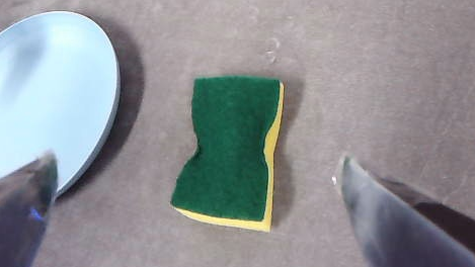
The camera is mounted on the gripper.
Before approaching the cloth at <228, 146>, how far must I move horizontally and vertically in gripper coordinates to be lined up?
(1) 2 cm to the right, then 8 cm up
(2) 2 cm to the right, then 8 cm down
(2)
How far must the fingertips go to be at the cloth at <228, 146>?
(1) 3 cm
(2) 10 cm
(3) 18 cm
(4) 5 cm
(3)
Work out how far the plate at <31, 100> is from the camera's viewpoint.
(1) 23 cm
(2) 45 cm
(2)
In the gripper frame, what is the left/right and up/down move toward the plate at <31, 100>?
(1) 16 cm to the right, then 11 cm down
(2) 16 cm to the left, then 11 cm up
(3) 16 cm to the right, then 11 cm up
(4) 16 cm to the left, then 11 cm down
(4)
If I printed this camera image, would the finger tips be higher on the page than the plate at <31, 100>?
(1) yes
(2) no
(2)
